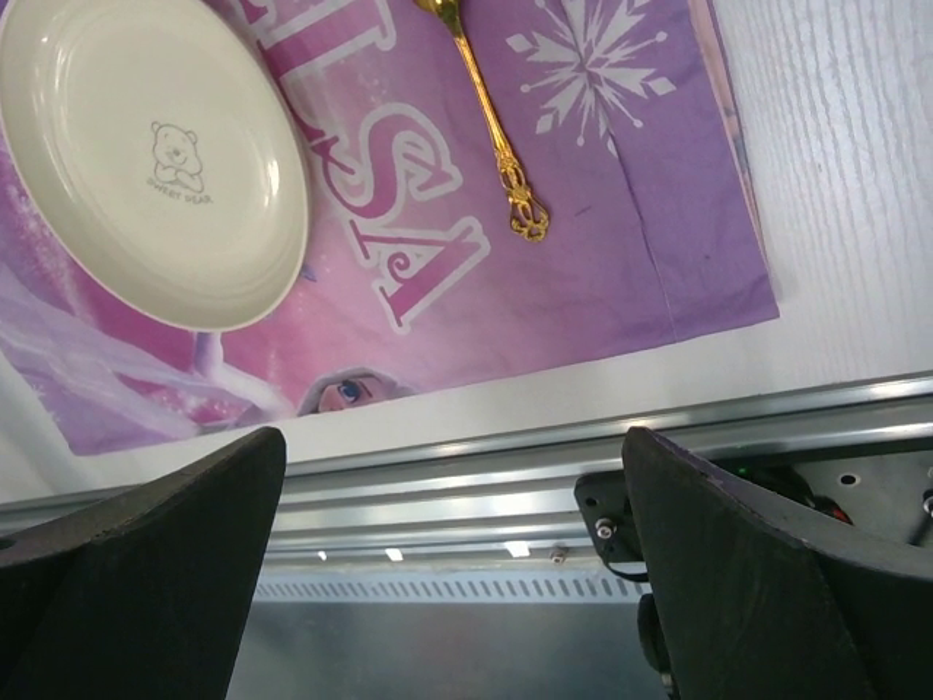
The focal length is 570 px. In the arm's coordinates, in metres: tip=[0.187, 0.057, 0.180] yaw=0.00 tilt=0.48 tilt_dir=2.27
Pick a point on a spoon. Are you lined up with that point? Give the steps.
Spoon: at (529, 218)
Spot straight below the gripper: (561, 240)
Error right in the image ≈ -0.017 m
Error up in the image ≈ 0.010 m
Image right, in the arm's axes = (cos(yaw), sin(yaw)) = (cos(0.00), sin(0.00)) = (1.000, 0.000)
Image up, in the arm's axes = (-sin(yaw), cos(yaw)) = (0.000, 1.000)
Move = error right × image right + error up × image up = -0.017 × (1.000, 0.000) + 0.010 × (0.000, 1.000) = (-0.017, 0.010) m
New position = tip + move = (0.187, 0.057) + (-0.017, 0.010) = (0.170, 0.067) m
Distance to move = √((-0.017)² + 0.010²) = 0.01972 m
Lined up (within 0.02 m)? 0.01972 < 0.02, so yes
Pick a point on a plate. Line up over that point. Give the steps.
Plate: at (150, 134)
Spot straight below the gripper: (561, 240)
Error right in the image ≈ -0.239 m
Error up in the image ≈ 0.039 m
Image right, in the arm's axes = (cos(yaw), sin(yaw)) = (cos(0.00), sin(0.00)) = (1.000, 0.000)
Image up, in the arm's axes = (-sin(yaw), cos(yaw)) = (0.000, 1.000)
Move = error right × image right + error up × image up = -0.239 × (1.000, 0.000) + 0.039 × (0.000, 1.000) = (-0.239, 0.039) m
New position = tip + move = (0.187, 0.057) + (-0.239, 0.039) = (-0.052, 0.096) m
Distance to move = √((-0.239)² + 0.039²) = 0.242 m
Lined up already (within 0.02 m)? 0.242 ≥ 0.02, so no
